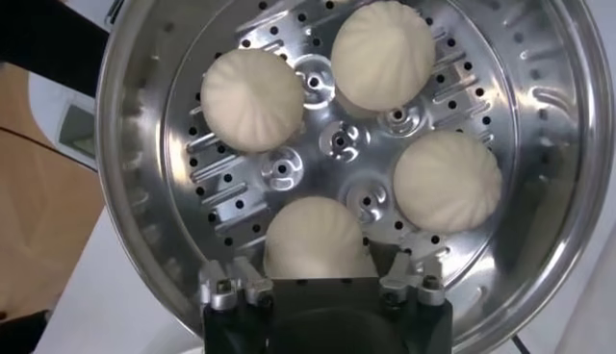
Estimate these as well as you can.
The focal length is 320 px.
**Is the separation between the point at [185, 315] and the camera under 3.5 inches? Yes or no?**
no

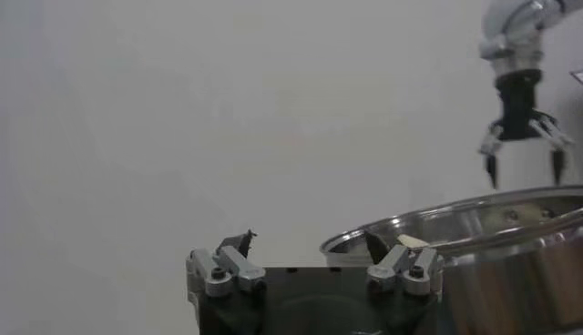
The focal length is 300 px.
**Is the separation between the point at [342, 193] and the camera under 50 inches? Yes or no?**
yes

